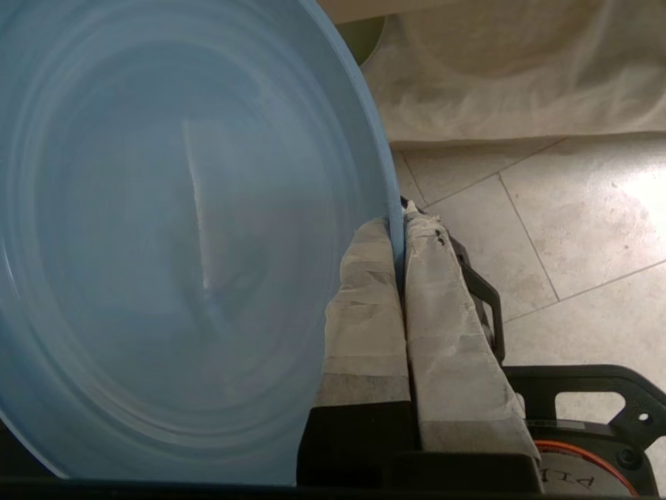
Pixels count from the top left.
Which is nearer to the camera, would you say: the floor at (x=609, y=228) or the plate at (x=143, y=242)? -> the plate
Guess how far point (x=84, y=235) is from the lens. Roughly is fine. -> 0.19 meters
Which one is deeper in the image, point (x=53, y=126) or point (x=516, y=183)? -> point (x=516, y=183)
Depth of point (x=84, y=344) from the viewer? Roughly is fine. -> 0.20 meters
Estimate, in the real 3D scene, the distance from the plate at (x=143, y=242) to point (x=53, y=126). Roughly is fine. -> 0.05 meters
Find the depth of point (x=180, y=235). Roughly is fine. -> 0.19 meters
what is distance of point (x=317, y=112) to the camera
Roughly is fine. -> 0.15 meters
